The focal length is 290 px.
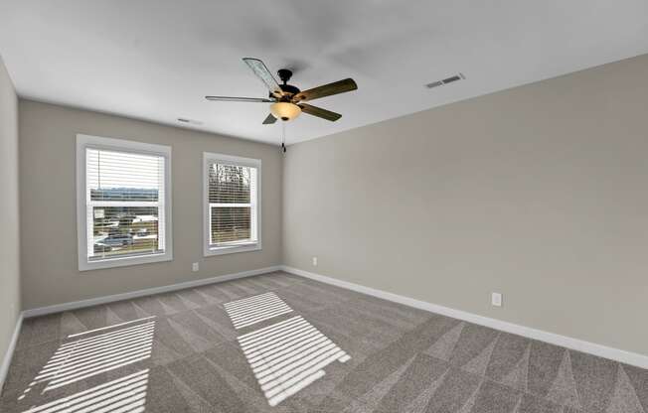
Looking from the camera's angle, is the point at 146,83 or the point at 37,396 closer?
the point at 37,396

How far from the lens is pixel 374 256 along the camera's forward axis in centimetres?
431

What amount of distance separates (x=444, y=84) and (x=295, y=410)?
3.14 meters

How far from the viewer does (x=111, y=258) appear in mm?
3951

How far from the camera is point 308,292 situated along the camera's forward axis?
14.5ft

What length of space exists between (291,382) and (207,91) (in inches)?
115

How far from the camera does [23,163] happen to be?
333 centimetres

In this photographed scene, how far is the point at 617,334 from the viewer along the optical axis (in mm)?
2494

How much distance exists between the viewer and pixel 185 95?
10.7ft

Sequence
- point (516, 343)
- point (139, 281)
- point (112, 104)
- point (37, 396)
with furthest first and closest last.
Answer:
point (139, 281), point (112, 104), point (516, 343), point (37, 396)

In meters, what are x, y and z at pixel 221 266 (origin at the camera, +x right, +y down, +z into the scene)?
(-1.78, 1.04, 5.03)

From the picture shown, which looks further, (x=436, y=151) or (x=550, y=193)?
(x=436, y=151)

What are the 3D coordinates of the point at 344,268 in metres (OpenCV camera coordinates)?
(0.33, 1.01, 4.73)

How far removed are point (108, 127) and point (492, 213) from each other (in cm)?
492

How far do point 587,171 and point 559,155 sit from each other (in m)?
0.27

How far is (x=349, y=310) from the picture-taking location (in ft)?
12.1

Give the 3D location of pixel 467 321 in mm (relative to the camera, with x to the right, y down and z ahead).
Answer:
(1650, 1319, 3336)

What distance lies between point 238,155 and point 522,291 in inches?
181

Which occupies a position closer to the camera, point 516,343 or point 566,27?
point 566,27

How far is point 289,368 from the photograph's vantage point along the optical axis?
7.80 feet

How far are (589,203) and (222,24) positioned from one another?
11.1 ft

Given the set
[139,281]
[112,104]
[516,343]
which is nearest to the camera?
[516,343]

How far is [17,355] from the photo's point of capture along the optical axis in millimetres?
2537
